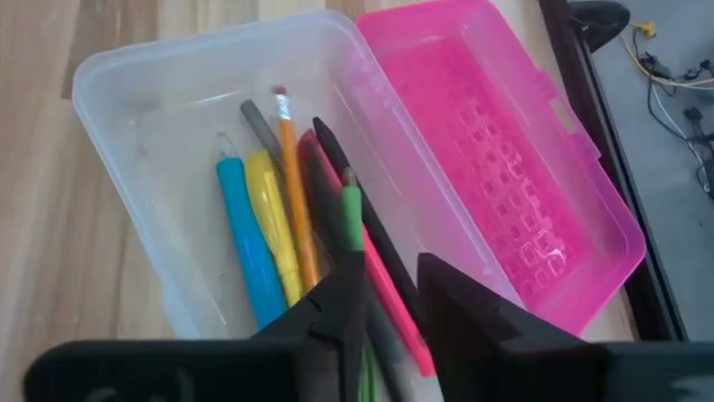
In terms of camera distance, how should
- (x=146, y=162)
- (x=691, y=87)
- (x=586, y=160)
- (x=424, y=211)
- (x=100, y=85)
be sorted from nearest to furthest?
(x=100, y=85) → (x=146, y=162) → (x=424, y=211) → (x=586, y=160) → (x=691, y=87)

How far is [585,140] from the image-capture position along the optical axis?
258 millimetres

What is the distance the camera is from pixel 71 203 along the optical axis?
153 mm

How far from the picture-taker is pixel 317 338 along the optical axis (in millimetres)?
58

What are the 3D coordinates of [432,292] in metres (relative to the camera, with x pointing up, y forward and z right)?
(-0.022, 0.090, 0.018)

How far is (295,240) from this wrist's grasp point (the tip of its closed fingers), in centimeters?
7.3

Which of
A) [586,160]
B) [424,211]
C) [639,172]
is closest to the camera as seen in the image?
[424,211]

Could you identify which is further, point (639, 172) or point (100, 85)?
point (639, 172)

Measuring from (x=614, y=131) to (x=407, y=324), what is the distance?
261 mm

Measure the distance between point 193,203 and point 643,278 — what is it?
12.16 inches

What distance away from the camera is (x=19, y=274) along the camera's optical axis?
0.456 ft

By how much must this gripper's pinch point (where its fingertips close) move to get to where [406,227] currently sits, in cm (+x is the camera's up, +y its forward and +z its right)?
(0.6, 9.5, 1.7)

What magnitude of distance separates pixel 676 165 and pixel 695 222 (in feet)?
1.098

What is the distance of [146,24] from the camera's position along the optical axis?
191mm

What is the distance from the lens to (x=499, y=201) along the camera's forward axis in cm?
24.5

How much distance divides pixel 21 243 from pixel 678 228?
97.78 inches

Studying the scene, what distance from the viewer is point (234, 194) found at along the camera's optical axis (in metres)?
0.167

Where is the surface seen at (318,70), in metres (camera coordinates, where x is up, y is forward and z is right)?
(0.076, 0.209, -0.022)

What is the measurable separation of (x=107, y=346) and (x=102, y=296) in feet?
0.456

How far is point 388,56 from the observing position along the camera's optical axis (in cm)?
24.4

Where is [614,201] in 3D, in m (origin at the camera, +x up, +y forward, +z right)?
(0.002, 0.255, 0.182)

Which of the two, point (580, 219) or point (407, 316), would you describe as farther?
point (580, 219)

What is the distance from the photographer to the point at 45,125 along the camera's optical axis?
0.158 meters

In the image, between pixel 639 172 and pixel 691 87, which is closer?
pixel 639 172

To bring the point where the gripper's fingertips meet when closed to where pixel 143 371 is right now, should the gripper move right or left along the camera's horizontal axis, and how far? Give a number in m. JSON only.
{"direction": "left", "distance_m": 0.032}

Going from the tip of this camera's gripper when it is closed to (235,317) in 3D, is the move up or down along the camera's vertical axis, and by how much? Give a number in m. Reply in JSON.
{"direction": "down", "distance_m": 0.032}

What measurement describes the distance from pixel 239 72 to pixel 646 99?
8.900ft
